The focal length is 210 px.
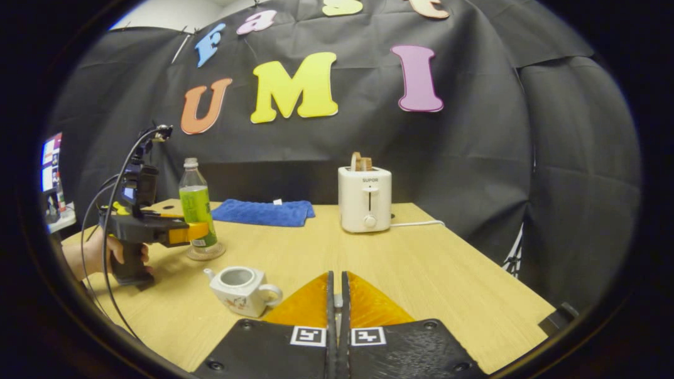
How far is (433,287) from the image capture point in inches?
9.33

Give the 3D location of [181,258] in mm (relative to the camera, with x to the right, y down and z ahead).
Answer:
(-323, 163, 299)

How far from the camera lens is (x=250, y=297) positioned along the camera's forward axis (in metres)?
0.167

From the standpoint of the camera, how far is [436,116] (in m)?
0.585

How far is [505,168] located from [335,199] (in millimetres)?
660

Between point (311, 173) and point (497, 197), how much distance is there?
0.697m

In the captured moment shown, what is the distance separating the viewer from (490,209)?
0.573 metres

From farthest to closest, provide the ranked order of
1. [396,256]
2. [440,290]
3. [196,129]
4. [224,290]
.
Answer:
1. [196,129]
2. [396,256]
3. [440,290]
4. [224,290]

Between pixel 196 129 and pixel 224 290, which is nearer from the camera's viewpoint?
pixel 224 290

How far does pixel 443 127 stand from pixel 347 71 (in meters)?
0.419

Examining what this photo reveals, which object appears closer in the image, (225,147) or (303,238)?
(303,238)

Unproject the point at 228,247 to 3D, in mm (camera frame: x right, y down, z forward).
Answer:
(-244, 148, 385)

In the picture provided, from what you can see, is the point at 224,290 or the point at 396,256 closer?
the point at 224,290

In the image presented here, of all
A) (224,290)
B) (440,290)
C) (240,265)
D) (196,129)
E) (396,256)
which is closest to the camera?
(224,290)

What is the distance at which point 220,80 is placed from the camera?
71.4 centimetres

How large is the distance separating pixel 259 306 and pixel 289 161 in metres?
0.601

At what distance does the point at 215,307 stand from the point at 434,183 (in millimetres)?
722

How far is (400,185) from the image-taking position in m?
0.694

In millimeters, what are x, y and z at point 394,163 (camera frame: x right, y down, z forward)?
(198, -103, 667)

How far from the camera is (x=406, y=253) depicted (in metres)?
0.361

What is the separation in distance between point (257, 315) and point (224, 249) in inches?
9.59

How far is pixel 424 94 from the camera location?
0.563 metres

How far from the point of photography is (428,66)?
529mm
